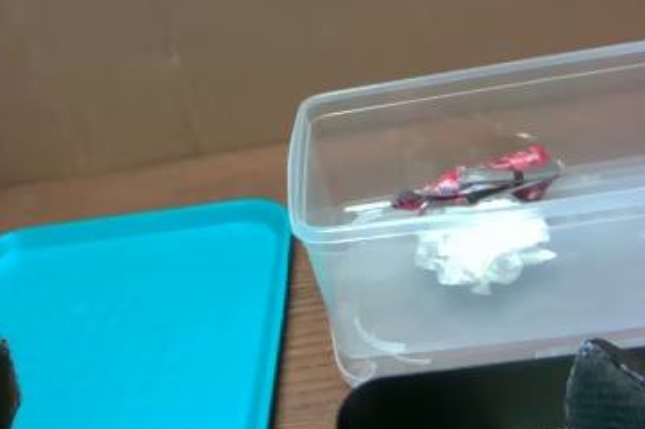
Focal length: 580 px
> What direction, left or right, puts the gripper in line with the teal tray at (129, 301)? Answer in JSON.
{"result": "left"}
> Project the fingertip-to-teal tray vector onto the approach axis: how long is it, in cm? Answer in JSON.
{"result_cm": 27.7}
